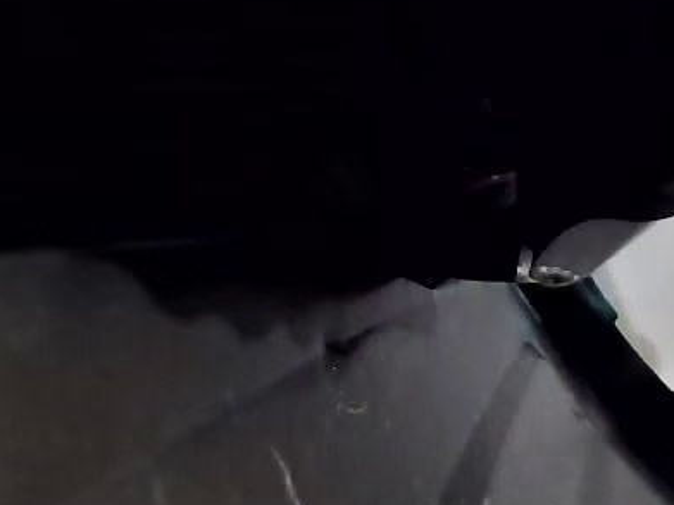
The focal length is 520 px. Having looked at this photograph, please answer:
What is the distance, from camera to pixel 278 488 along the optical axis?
3.21 inches

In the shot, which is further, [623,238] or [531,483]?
[531,483]

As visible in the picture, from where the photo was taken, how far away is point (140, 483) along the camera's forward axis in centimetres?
7.0

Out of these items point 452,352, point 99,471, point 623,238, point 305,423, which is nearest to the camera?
point 99,471

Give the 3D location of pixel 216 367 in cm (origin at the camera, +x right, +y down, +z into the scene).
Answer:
(-1.9, 1.9, 8.3)

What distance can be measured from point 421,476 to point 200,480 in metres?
0.053

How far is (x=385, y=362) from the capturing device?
113 millimetres

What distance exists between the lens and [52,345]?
3.11 inches

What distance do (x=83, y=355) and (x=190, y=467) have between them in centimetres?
2.2

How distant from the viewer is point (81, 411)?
0.072 meters

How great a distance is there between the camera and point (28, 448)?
0.069 m

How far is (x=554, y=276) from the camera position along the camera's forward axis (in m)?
0.111

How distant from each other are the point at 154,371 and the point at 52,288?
0.023m

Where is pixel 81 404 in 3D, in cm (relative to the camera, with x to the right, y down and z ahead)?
(-3.6, 2.1, 7.3)

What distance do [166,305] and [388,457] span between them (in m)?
0.053

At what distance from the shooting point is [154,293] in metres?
0.087

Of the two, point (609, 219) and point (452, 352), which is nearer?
point (609, 219)

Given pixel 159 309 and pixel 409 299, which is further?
pixel 409 299

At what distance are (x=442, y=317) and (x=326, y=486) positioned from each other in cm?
6.7

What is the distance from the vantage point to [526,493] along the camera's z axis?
0.143 metres

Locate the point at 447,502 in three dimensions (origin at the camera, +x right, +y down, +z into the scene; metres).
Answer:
(0.025, 0.057, 0.111)

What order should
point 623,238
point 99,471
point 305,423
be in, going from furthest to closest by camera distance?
point 623,238 > point 305,423 > point 99,471

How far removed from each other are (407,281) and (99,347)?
0.239ft
